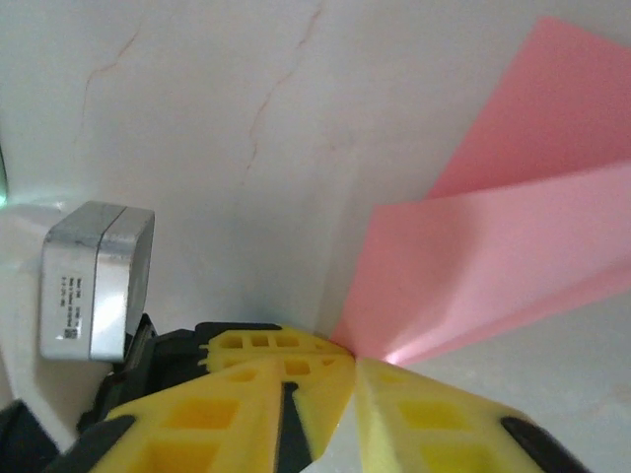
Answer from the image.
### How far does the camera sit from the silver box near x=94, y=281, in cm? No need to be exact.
11 centimetres

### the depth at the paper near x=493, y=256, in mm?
131 millimetres

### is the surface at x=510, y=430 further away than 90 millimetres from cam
no

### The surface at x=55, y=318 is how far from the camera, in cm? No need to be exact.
11 centimetres

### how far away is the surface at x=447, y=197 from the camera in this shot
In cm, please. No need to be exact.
14 centimetres

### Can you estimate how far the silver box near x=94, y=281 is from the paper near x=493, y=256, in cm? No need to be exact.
13 centimetres

